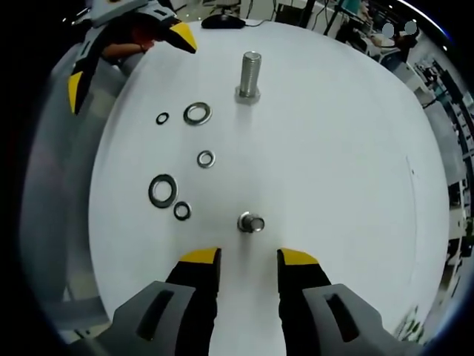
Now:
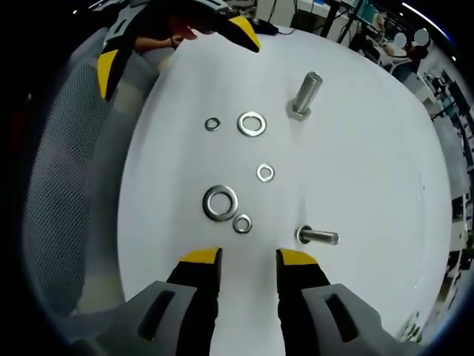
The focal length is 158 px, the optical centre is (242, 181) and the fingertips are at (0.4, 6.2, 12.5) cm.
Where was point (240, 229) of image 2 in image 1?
[180, 216]
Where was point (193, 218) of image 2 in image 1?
[145, 208]
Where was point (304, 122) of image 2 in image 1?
[253, 106]
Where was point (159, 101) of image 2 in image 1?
[125, 104]
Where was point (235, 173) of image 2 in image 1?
[179, 162]
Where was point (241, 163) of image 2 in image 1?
[186, 151]
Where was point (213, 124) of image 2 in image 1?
[163, 118]
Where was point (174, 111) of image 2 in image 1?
[134, 111]
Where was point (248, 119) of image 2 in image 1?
[194, 109]
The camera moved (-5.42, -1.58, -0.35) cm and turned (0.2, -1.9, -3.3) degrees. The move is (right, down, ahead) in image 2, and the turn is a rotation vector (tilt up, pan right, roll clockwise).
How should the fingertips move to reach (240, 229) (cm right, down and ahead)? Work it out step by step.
In image 1: (180, 216)
Lens distortion: too large to triangulate
Depth: about 14.8 cm
Right of the camera: about -0.2 cm
Down from the camera: about 4.7 cm
From the fingertips = (right, down, depth) - fingertips = (-0.2, 4.7, 14.8) - (0.4, 6.2, 12.5) = (-0.6, -1.5, 2.3) cm
Would the fingertips close on that exact spot? no
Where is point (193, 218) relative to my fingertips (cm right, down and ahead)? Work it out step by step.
In image 1: (145, 208)
Lens distortion: too large to triangulate
Depth: about 14.9 cm
Right of the camera: about -4.9 cm
Down from the camera: about 3.7 cm
From the fingertips = (right, down, depth) - fingertips = (-4.9, 3.7, 14.9) - (0.4, 6.2, 12.5) = (-5.3, -2.5, 2.4) cm
Would the fingertips close on that exact spot? no
